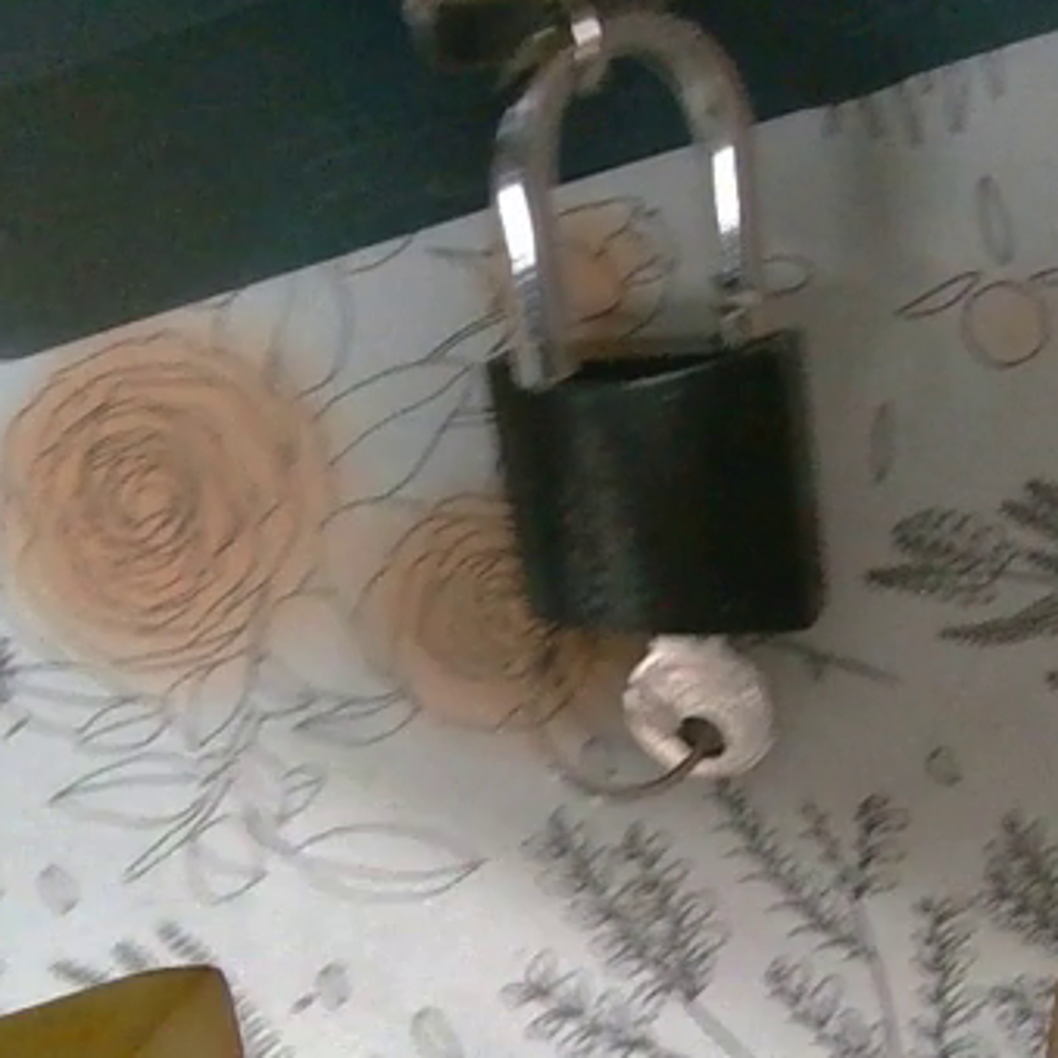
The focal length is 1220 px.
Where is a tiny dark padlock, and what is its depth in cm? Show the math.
Position in the image: (660, 457)
Endpoints: (615, 15), (671, 634)
Apparent span = √((671 - 615)² + (634 - 15)²) = 622 px
True span ≈ 5.5 cm
Depth = focal length · true span / apparent span = 1220 · 5.5 / 622 = 10.8 cm
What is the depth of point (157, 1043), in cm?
7.9
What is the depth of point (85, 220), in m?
0.113
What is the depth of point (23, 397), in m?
0.143
